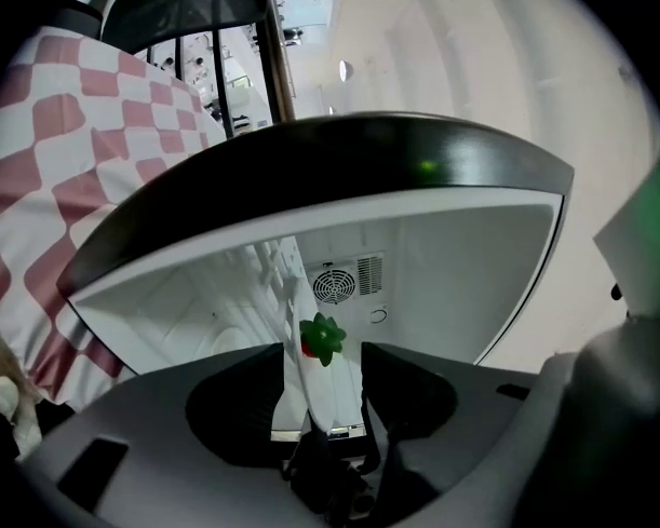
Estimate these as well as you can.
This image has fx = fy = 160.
* **farther from lens, the spot at (185, 294) or the spot at (453, 271):** spot at (185, 294)
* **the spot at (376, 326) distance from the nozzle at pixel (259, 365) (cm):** no nozzle in this image
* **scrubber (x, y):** no scrubber in this image
* **depth at the spot at (377, 308) (cm):** 35.3
